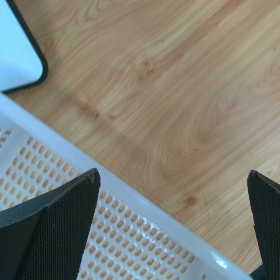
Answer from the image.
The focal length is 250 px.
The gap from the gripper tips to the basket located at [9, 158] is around 26.3 centimetres.
